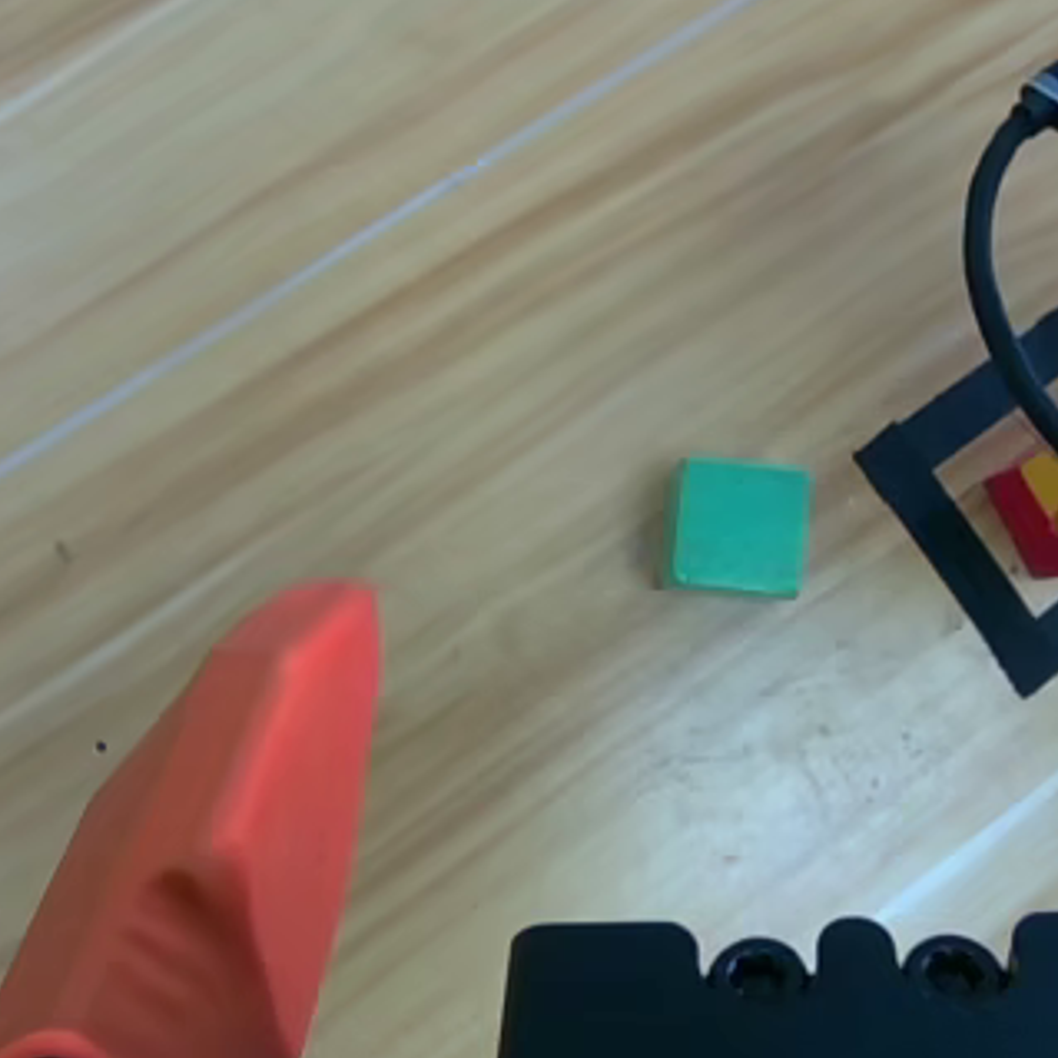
**gripper aperture needed for the teal-green cube in centimeters?**
Approx. 4.2 centimetres.

**How much distance separates the camera from the teal-green cube in centimeters?**
Approx. 40.1 centimetres.

